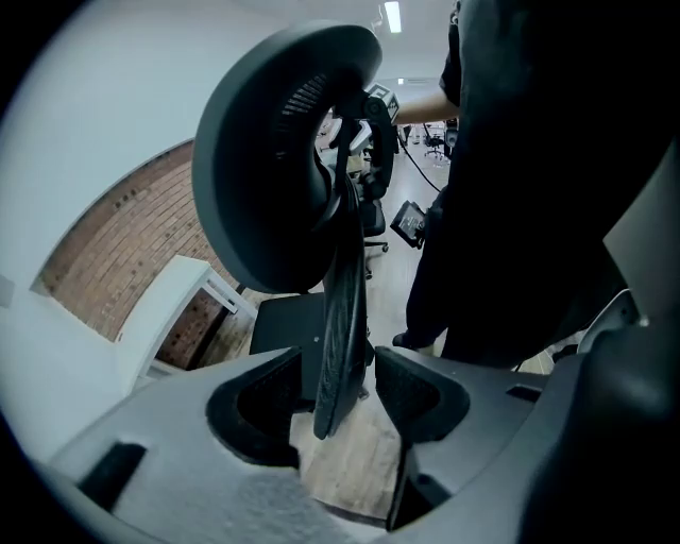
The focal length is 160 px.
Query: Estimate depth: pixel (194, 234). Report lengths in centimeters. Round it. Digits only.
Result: 104
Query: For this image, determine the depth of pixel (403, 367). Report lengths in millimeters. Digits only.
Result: 66
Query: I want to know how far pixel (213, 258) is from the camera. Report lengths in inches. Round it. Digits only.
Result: 48
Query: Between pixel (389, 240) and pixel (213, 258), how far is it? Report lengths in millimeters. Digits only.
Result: 1733
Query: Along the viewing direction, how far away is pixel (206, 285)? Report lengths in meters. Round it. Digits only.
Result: 1.07
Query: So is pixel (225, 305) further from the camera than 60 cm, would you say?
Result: Yes.
